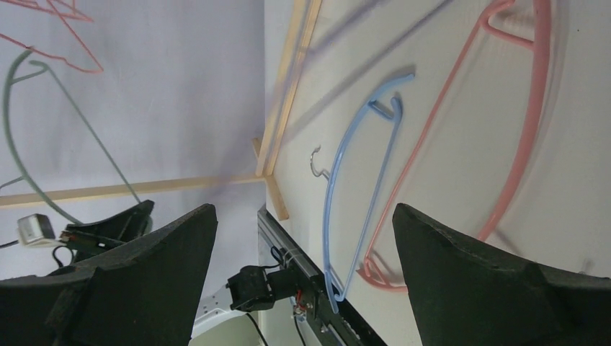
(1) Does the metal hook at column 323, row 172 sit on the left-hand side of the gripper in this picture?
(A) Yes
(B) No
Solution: (B) No
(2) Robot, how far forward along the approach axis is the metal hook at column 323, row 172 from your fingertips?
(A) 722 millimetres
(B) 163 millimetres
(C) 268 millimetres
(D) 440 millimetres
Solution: (C) 268 millimetres
